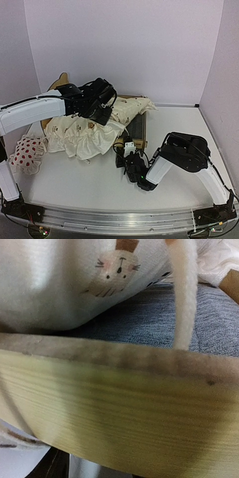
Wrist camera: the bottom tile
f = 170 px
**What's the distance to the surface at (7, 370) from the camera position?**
5.5cm

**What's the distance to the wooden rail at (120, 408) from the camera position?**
4.7cm

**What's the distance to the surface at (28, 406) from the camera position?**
6.1cm

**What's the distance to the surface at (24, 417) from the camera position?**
6.7cm

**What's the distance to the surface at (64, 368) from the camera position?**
4.6cm

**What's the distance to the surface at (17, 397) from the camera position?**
6.1cm

